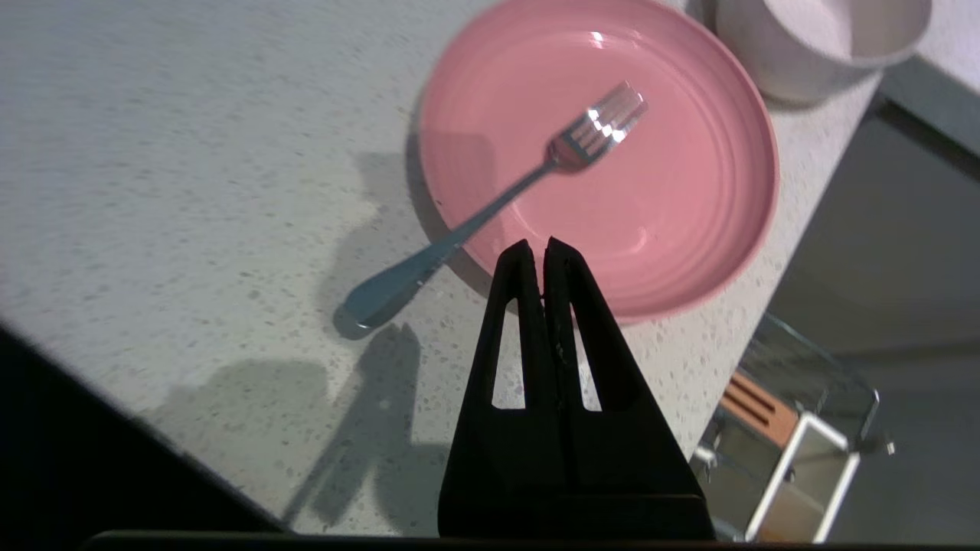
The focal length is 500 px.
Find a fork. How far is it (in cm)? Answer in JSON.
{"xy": [491, 215], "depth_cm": 25.0}
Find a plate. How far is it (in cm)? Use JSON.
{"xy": [616, 157], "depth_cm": 27.6}
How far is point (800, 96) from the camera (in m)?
0.295
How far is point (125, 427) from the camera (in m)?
0.229
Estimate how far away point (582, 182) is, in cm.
27.1
